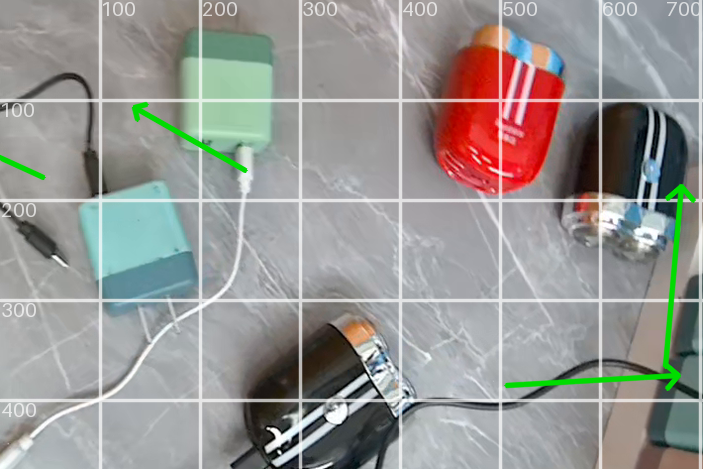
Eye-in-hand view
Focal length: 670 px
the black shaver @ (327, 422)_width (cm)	6.6
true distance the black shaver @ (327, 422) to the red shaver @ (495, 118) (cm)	15.3
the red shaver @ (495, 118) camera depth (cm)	31.0
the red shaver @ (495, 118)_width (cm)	5.6
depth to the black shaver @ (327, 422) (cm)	27.7
